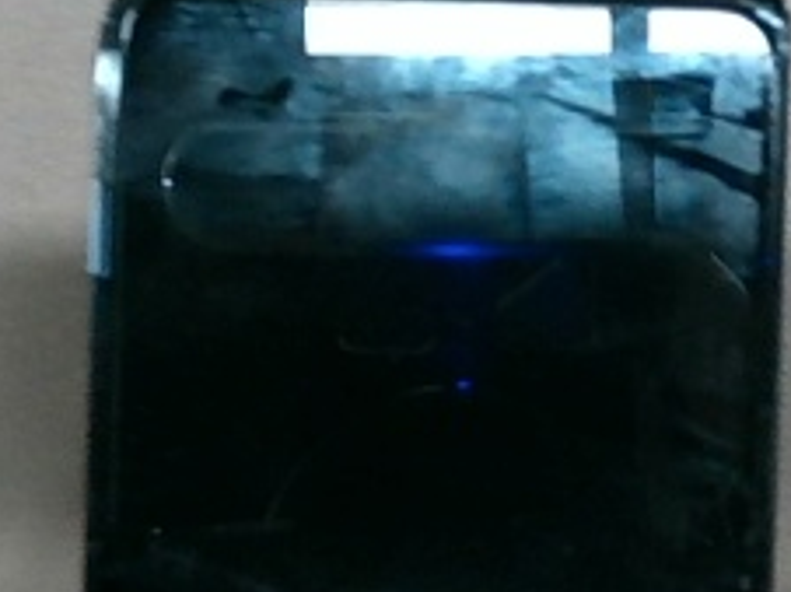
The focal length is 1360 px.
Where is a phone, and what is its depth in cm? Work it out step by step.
Position in the image: (435, 257)
Opposite edges: (94, 480), (772, 500)
Size in pixels = sqrt((772 - 94)^2 + (500 - 480)^2) = 678 px
Real size ≈ 6.9 cm
Distance = focal length * real size / size in pixels = 1360 * 6.9 / 678 = 13.8 cm
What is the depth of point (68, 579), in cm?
14.7
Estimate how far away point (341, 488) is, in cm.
13.7
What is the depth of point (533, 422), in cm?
13.8
